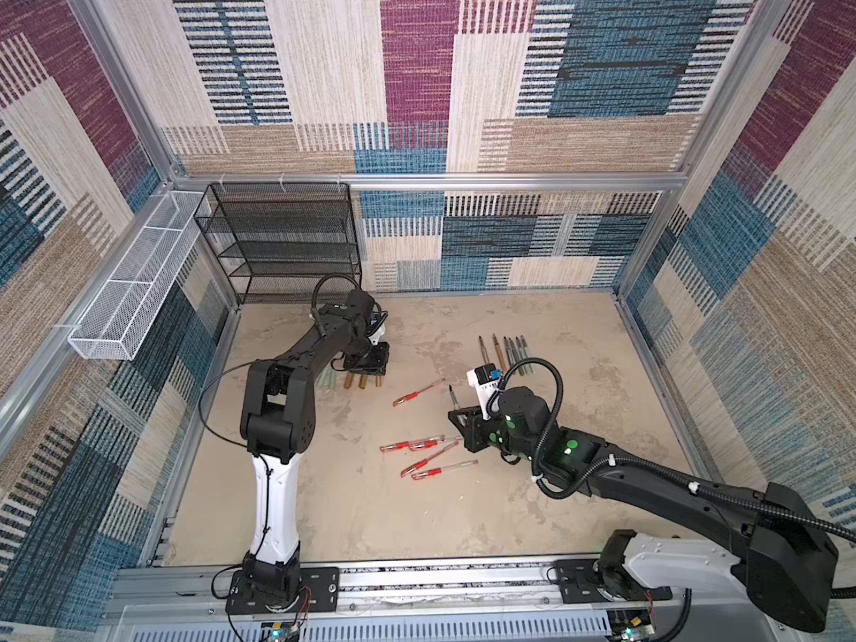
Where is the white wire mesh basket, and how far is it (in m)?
(112, 324), 0.713 m
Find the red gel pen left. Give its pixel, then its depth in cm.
(410, 446), 92.1 cm
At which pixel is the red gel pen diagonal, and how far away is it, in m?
(421, 463), 0.897 m
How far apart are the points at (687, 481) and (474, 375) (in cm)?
33.6
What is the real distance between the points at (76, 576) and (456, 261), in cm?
105.3
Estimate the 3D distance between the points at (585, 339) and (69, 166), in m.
1.171
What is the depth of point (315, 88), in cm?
81.1
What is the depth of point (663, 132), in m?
0.901
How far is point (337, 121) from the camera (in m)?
0.863
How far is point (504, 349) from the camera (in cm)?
109.4
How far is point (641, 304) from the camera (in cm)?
118.1
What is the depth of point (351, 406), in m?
0.993
